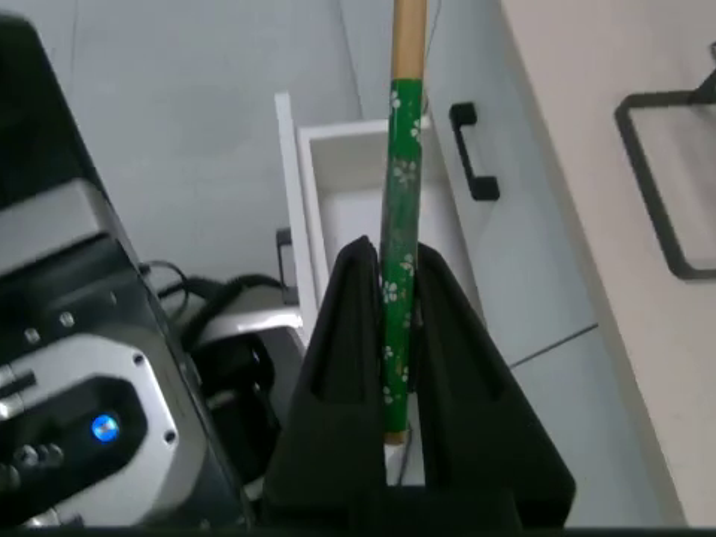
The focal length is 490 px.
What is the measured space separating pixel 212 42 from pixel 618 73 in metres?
1.22

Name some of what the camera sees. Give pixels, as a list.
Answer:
- chopsticks [399, 224]

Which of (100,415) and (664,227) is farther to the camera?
(100,415)

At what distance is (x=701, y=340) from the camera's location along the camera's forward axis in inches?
9.85

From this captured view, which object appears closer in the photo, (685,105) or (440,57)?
(685,105)

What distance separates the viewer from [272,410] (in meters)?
0.81

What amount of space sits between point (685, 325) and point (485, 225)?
0.22 m

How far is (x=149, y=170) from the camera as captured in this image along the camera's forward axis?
1195 millimetres

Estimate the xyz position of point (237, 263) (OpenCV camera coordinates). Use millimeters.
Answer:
(-270, -12, 1086)

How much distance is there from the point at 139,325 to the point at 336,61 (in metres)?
1.02

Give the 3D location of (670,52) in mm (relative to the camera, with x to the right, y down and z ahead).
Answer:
(207, -143, 319)

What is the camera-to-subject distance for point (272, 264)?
1.07m

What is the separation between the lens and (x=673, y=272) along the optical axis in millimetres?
261

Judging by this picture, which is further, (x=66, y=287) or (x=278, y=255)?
(x=278, y=255)

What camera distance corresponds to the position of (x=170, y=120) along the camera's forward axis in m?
1.23

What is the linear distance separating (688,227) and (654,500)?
149mm

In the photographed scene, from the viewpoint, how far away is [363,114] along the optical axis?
3.560 ft

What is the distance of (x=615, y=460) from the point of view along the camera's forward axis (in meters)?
0.29
